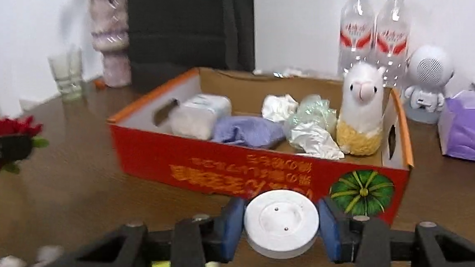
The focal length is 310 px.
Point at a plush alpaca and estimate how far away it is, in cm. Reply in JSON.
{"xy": [359, 120], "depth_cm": 35.0}
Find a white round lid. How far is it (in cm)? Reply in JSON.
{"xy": [281, 220], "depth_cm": 12.3}
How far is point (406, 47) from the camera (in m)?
0.474
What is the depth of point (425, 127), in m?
0.475
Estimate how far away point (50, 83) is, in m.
0.904
